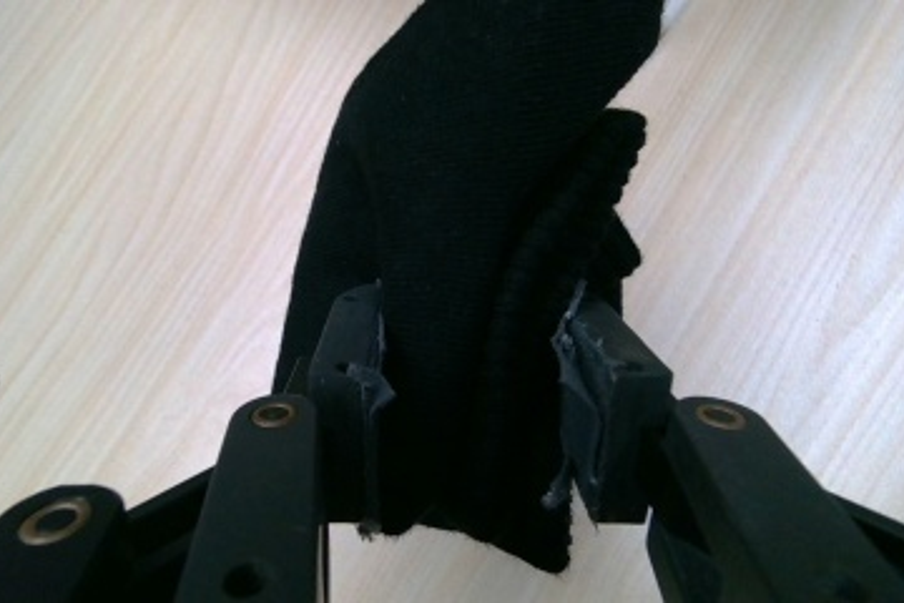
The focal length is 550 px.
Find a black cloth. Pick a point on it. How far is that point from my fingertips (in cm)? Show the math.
Where the fingertips would meet: pixel (463, 337), depth ~ 11.4 cm
Black cloth: pixel (480, 157), depth ~ 8.3 cm
Ahead = object depth - fingertip depth = 8.3 - 11.4 = -3.1 cm
Right of the fingertips ~ 0.0 cm
Down from the fingertips ~ -3.0 cm
Distance = sqrt(ahead**2 + right**2 + down**2) = sqrt((-3.1)**2 + 0.0**2 + (-3.0)**2) = 4.3 cm
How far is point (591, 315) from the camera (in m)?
0.090
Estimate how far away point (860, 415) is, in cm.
17.1
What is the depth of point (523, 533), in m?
0.096
